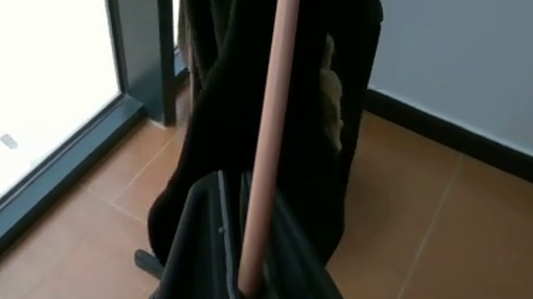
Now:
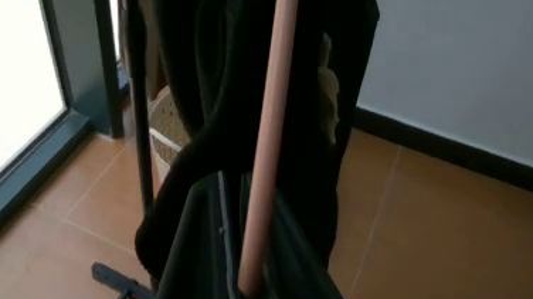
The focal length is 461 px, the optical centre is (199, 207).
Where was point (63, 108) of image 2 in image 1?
[118, 92]
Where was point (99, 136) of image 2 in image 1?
[151, 123]
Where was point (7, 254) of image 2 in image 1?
[55, 232]
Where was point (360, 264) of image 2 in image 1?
[408, 275]
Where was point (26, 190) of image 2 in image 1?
[76, 171]
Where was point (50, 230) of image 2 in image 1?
[97, 212]
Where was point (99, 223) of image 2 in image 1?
[145, 209]
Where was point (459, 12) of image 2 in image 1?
out of view
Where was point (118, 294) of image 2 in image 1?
[158, 281]
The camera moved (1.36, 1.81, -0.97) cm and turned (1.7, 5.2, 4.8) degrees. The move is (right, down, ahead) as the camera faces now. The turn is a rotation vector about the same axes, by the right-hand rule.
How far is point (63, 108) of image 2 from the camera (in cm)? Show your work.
In image 1: (118, 92)
Lens distortion: small
Without the rotation = (118, 92) rotated by (-1.7, -5.2, -4.8) degrees = (66, 113)
Parallax in y = 113 - 108 = 5 px, too small to triangulate
Depth by eye ~ 165.0 cm
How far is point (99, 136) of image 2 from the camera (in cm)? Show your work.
In image 1: (151, 123)
Lens distortion: small
Without the rotation = (151, 123) rotated by (-1.7, -5.2, -4.8) degrees = (102, 142)
Parallax in y = 142 - 136 = 6 px, too small to triangulate
Depth by eye ~ 161.2 cm
